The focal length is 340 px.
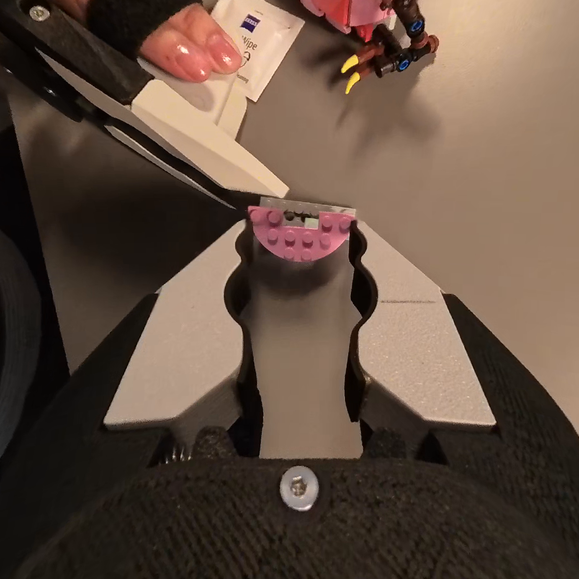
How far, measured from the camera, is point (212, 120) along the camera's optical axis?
0.428 ft

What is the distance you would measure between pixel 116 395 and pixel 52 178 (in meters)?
0.219

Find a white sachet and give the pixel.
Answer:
[262,35]

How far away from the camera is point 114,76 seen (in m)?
0.112

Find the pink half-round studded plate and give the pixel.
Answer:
(301,241)

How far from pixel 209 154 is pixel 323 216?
5.6cm

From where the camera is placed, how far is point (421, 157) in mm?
155

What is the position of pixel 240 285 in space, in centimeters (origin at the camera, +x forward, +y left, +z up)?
(10.4, 1.4, 0.3)

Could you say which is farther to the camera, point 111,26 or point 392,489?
point 111,26

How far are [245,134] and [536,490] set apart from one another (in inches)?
7.32

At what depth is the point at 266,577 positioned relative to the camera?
4.6cm

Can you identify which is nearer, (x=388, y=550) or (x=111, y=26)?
(x=388, y=550)

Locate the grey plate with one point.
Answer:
(307,203)

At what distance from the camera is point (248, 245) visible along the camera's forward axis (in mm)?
124

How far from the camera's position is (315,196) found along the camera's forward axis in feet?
0.563

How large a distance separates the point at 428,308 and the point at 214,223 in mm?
136

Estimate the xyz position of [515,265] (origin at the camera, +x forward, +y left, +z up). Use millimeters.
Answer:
(145, -101, 13)

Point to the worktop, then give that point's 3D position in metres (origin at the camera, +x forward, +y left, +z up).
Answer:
(509, 200), at (0.144, -0.100, 0.042)

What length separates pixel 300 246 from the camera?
0.152 m

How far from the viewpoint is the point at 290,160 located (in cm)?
17.5
